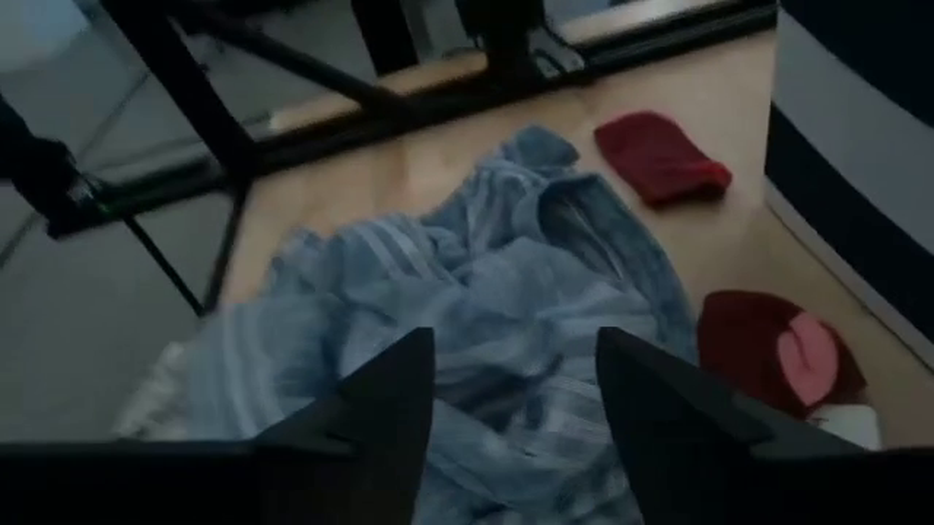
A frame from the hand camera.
Moving forward 18 centimetres along where it's aimed, does the hand stay short of the blue-striped garment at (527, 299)? Write 1 for yes and 0 for no.

0

Is the robot's tool lined up with the blue-striped garment, allowing 1 centimetre of error? Write 1 for yes and 0 for no.

0

